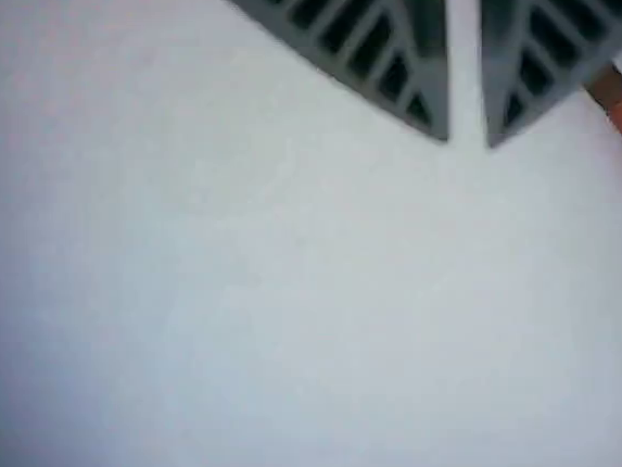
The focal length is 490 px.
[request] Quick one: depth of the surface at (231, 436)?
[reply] 26.0 centimetres
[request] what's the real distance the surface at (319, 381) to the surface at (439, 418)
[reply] 6.6 centimetres
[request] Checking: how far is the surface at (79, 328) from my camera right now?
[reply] 26.5 centimetres
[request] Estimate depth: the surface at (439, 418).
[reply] 26.3 centimetres
